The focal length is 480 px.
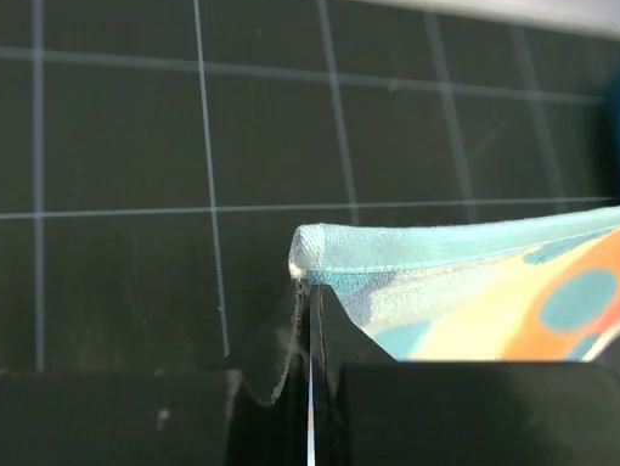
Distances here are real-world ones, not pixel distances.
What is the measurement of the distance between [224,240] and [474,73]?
0.977 feet

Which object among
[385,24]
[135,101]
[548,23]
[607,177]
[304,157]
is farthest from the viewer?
[548,23]

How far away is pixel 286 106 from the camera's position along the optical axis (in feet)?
1.235

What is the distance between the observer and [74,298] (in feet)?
0.950

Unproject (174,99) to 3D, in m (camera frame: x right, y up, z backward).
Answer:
(-0.098, 0.097, -0.347)

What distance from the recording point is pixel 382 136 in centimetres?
39.9

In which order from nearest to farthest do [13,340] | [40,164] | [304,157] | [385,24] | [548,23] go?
[13,340] < [40,164] < [304,157] < [385,24] < [548,23]

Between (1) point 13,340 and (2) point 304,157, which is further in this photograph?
(2) point 304,157

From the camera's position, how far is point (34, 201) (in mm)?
297

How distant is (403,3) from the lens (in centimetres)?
44.8

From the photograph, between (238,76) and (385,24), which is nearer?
(238,76)

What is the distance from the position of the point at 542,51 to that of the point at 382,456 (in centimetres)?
56.8

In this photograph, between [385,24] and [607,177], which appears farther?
[607,177]

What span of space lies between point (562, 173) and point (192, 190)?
353mm

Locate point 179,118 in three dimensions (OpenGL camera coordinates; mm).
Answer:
(-93, 82, -345)

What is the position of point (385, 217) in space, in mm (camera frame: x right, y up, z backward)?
(60, 13, -379)

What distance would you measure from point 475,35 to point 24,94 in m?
0.400

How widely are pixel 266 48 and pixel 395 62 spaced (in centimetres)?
11.9

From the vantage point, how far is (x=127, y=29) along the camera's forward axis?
1.150 feet

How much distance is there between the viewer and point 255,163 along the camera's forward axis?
1.162ft

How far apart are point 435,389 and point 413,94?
16.60 inches

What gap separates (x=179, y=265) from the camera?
0.315 m

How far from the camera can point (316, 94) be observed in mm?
389
